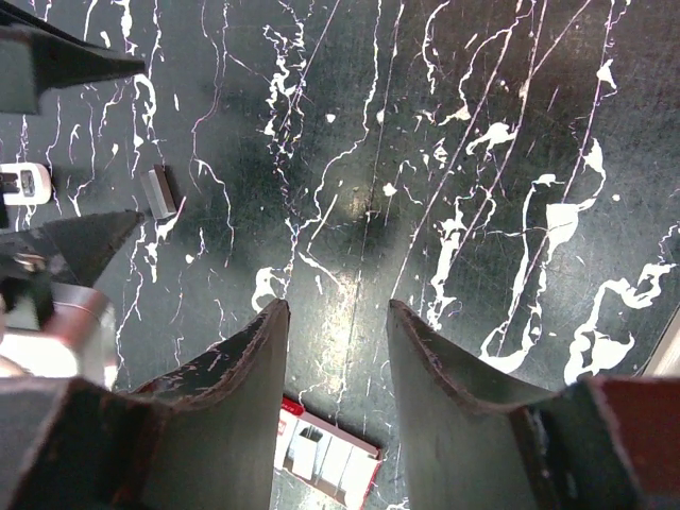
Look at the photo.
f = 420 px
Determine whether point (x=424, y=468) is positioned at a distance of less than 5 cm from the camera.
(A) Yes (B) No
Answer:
B
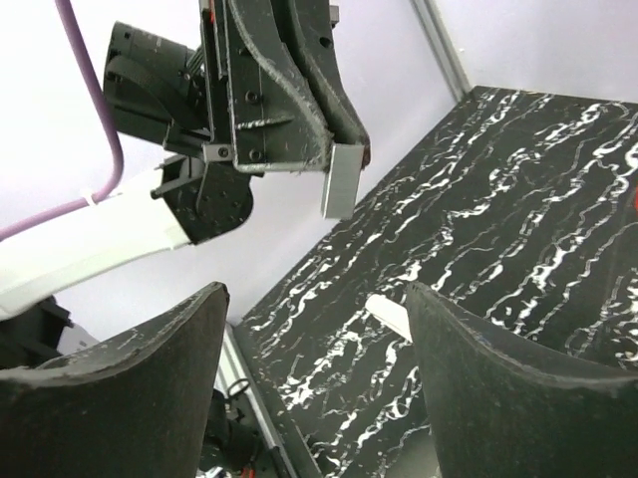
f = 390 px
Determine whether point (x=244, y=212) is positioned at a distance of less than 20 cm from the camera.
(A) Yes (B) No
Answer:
B
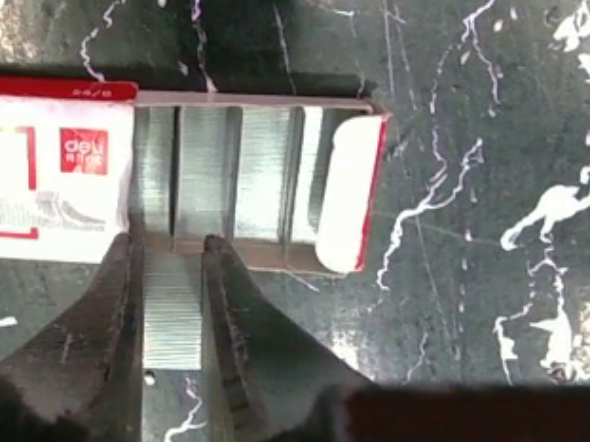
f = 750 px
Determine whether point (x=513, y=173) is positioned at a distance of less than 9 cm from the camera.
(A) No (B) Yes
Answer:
A
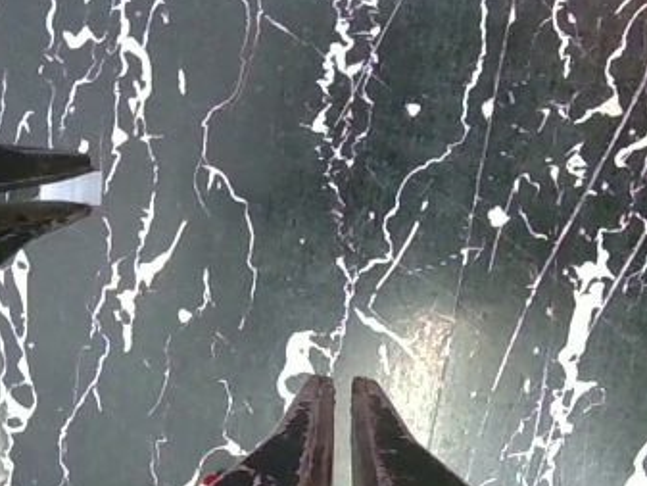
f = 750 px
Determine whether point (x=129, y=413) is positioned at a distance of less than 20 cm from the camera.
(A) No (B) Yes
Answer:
A
